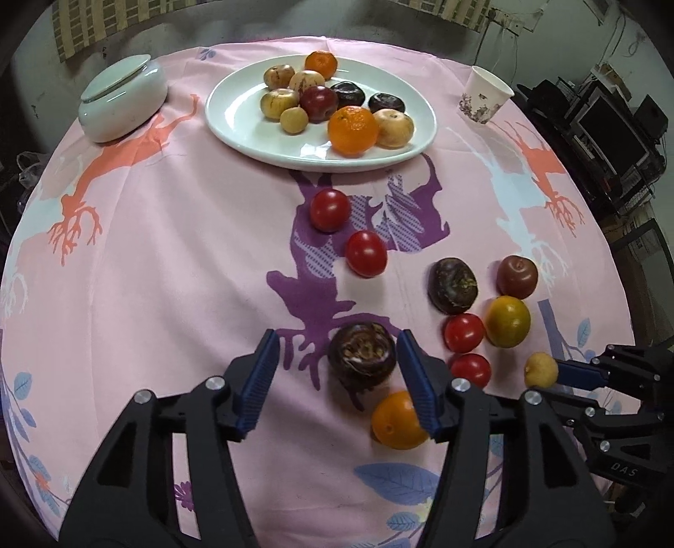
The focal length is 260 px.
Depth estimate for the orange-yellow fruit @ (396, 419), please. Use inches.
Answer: It's 5 inches away.
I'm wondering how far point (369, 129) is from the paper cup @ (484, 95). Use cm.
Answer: That's roughly 22 centimetres.
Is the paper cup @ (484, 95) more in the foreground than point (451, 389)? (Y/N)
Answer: N
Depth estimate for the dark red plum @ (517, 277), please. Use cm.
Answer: Approximately 18 centimetres.
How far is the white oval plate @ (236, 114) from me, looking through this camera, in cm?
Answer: Maybe 23 centimetres.
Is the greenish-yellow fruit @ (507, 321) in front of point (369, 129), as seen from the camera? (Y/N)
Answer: Y
